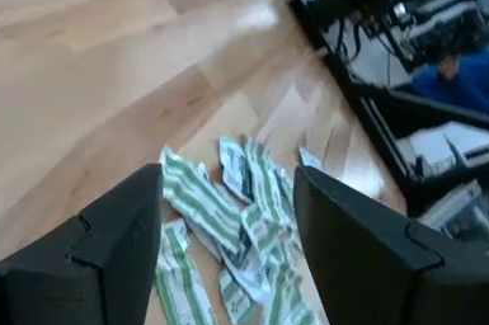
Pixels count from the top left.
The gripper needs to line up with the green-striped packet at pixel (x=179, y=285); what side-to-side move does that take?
1.6 cm to the left
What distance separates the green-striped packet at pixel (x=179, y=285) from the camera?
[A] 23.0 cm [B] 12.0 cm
[A] 23.0 cm
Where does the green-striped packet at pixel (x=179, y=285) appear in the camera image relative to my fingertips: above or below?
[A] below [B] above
[A] below
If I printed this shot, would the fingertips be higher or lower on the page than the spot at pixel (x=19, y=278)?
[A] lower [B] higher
[B] higher
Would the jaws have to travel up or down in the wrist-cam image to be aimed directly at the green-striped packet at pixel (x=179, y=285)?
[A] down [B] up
[A] down
